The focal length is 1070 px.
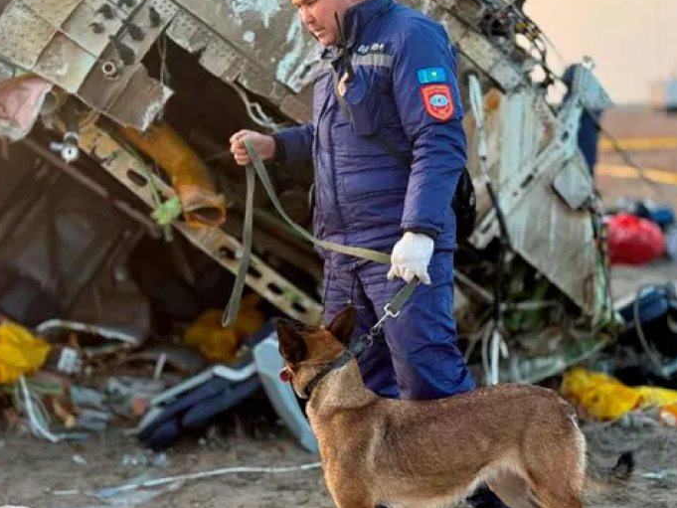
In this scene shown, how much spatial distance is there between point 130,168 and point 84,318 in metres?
1.62

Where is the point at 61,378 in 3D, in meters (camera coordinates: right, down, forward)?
(-1.63, 0.73, 6.31)

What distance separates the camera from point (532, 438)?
12.2 feet

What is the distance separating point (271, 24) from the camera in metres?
5.47

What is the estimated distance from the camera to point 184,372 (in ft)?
21.9

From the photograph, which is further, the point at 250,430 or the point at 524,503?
the point at 250,430

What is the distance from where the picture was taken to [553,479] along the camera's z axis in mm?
3699

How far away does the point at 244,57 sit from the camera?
5.46 m

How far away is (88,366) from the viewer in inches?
259

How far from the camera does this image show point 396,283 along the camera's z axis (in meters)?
3.97

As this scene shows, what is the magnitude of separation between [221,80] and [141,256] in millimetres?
2081

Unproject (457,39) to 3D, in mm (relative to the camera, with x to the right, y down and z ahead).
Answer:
(631, -1136, 5681)

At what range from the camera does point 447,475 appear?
3.73 m

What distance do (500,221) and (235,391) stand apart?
172cm

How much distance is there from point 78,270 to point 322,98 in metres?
3.19

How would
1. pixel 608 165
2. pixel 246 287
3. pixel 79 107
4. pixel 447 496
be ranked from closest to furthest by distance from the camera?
1. pixel 447 496
2. pixel 79 107
3. pixel 246 287
4. pixel 608 165

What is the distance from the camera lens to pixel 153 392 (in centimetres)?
641

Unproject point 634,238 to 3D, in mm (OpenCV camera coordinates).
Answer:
(3058, -164, 11107)

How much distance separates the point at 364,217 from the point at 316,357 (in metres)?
0.63

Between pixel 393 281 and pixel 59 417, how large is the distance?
118 inches

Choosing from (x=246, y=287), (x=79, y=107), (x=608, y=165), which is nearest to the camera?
(x=79, y=107)

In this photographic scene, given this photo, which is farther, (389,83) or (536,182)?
(536,182)
